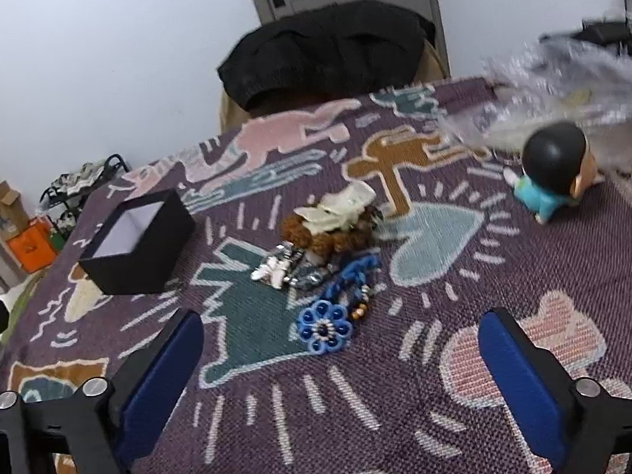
To drag the black box at (131,257) away from the centre of the photo, which way should it be pulled, right or left?
[a] right
[b] left
=> b
If I'm setting the blue flower at (325,328) down, will it need more room than the black box at (131,257)?
[a] yes
[b] no
=> b
